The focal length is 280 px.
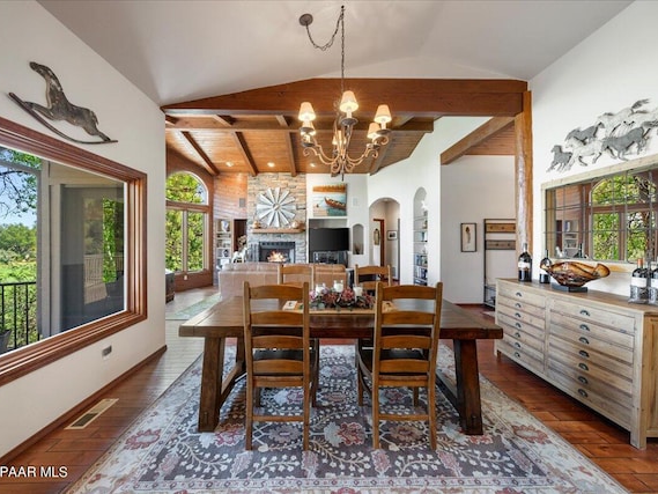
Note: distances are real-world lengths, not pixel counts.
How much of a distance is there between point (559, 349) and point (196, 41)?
407 cm

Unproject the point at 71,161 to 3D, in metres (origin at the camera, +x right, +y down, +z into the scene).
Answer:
(-2.05, -0.68, 2.14)

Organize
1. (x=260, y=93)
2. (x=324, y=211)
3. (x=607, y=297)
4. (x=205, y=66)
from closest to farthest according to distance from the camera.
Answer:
(x=607, y=297) → (x=205, y=66) → (x=260, y=93) → (x=324, y=211)

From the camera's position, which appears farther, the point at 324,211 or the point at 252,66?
the point at 324,211

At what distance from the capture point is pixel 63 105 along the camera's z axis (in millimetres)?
1980

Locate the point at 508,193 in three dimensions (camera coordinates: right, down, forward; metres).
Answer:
(3.53, -1.05, 5.55)

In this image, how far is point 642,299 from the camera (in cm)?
203

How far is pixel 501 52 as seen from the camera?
10.2ft

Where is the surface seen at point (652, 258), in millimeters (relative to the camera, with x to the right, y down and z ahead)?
(2495, 89, 2194)

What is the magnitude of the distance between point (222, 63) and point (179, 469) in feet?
10.9

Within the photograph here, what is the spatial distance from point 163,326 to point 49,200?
1737 millimetres

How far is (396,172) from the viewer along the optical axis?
25.1 feet

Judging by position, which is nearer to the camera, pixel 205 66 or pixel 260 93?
pixel 205 66

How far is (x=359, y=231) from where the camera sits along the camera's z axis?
8791 mm

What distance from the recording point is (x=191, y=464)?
5.35 feet

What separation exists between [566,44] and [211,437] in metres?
4.74

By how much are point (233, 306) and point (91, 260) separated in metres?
1.60

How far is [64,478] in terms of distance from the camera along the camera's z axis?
1522 mm

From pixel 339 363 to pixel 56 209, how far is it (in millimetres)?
3006

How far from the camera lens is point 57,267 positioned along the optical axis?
237 centimetres

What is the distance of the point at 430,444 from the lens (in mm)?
1786

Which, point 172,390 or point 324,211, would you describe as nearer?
point 172,390

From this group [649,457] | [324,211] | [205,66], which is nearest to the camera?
[649,457]
